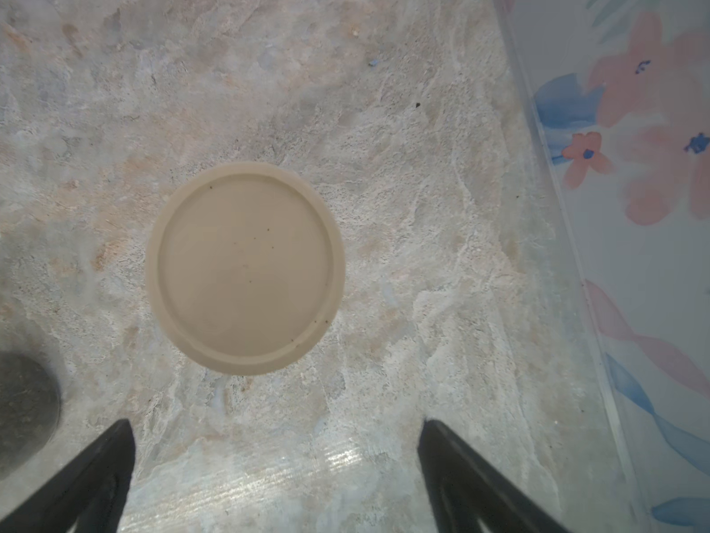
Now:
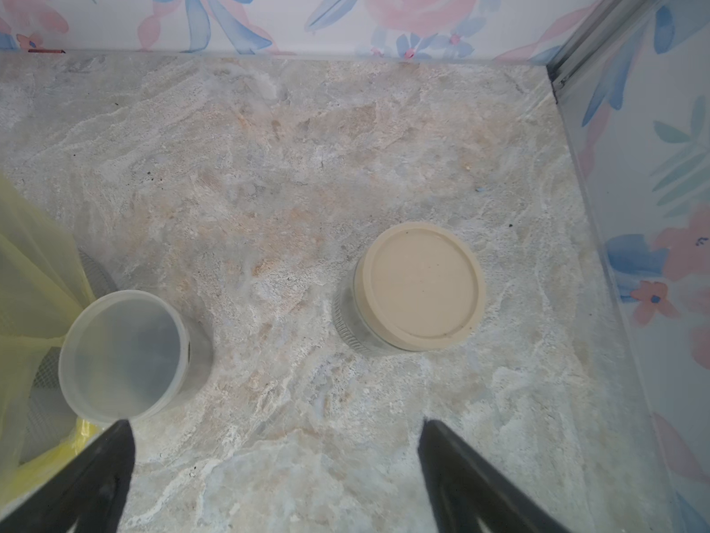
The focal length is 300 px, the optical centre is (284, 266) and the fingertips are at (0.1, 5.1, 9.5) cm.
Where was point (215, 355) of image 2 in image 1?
[74, 388]
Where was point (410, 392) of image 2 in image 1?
[322, 353]
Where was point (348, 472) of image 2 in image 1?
[267, 463]
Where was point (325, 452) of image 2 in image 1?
[236, 452]
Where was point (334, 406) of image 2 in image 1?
[237, 399]
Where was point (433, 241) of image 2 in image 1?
[255, 188]
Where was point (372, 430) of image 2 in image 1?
[285, 411]
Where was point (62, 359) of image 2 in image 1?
out of view
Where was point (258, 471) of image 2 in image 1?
[164, 498]
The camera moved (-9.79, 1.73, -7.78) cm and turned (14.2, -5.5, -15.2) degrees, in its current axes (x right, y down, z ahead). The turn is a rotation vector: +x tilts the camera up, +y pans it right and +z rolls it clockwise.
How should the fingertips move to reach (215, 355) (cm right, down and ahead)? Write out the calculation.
Match in image 1: (74, 388)
Lens distortion: small
Corrected for the turn = (74, 388) rotated by (-14.2, 5.5, 15.2) degrees = (59, 410)
Disparity in x = 59 - 215 = -156 px
Pixels from centre = 59 - 284 = -225 px
Depth = (focal length × move right - pixels from centre × move ahead) / disparity = (300 × (-9.79) - (-225) × (-7.78)) / (-156) = (-2937 - 1750.5) / (-156) = -4687.5 / (-156) = 30.0 cm
Right of the camera ≈ -6.9 cm
Down from the camera ≈ 8.3 cm
Offset = (right, down, depth) - fingertips = (-6.9, 8.3, 30.0) - (0.1, 5.1, 9.5) = (-7.0, 3.2, 20.5) cm
Between the fingers? no
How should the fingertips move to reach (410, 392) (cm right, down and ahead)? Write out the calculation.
Match in image 1: (322, 353)
Lens distortion: small
Corrected for the turn = (322, 353) rotated by (-14.2, 5.5, 15.2) degrees = (319, 455)
Disparity in x = 319 - 410 = -91 px
Pixels from centre = 319 - 284 = 35 px
Depth = (focal length × move right - pixels from centre × move ahead) / disparity = (300 × (-9.79) - 35 × (-7.78)) / (-91) = (-2937 - (-272.3)) / (-91) = -2664.7 / (-91) = 29.3 cm
Right of the camera ≈ 12.4 cm
Down from the camera ≈ 11.5 cm
Offset = (right, down, depth) - fingertips = (12.4, 11.5, 29.3) - (0.1, 5.1, 9.5) = (12.3, 6.4, 19.8) cm
Between the fingers? no
